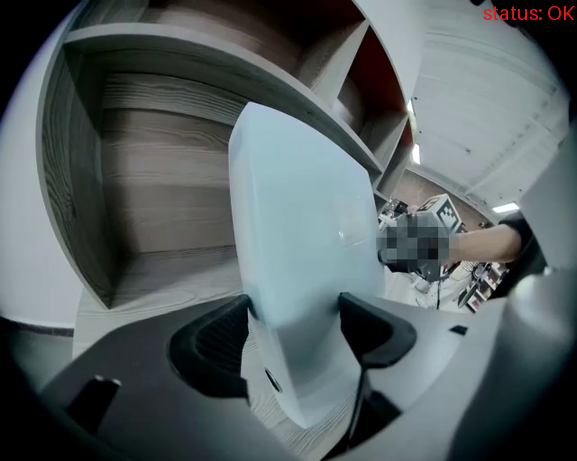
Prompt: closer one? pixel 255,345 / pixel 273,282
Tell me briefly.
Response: Weighing pixel 255,345 against pixel 273,282 for camera distance, the nearer is pixel 273,282.

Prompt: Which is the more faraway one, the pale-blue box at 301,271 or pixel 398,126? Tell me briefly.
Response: Of the pale-blue box at 301,271 and pixel 398,126, the camera is farther from pixel 398,126.

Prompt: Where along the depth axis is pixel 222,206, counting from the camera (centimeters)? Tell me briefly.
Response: Along the camera's viewing axis, pixel 222,206 is 28.2 cm out.

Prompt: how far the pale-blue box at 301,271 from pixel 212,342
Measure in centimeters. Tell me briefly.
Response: Between the pale-blue box at 301,271 and pixel 212,342, the distance is 5.7 cm.

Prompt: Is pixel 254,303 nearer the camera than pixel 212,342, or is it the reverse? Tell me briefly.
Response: In the comparison between pixel 254,303 and pixel 212,342, the closer to the camera is pixel 212,342.

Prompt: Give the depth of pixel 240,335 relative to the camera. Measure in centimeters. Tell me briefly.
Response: Pixel 240,335 is at a depth of 6.6 cm.

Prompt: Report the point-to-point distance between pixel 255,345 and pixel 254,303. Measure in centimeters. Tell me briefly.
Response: The estimated distance from pixel 254,303 to pixel 255,345 is 17.7 cm.

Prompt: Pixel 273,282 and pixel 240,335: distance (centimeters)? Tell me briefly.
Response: The segment joining pixel 273,282 and pixel 240,335 has a length of 4.1 cm.

